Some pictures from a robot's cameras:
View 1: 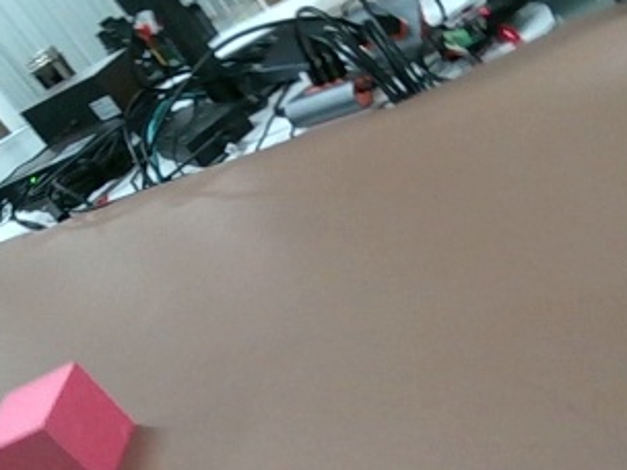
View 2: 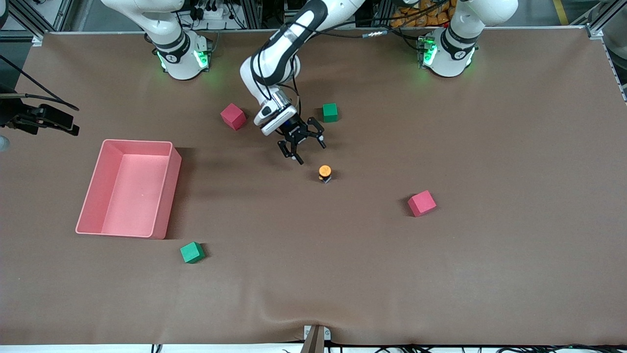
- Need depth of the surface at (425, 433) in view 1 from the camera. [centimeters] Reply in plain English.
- About 35.3cm.
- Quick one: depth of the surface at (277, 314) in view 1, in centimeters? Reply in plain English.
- Close to 52.6cm.
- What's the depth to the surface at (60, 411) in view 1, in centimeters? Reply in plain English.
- Roughly 45.9cm from the viewpoint.
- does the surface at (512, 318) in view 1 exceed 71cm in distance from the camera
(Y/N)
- N
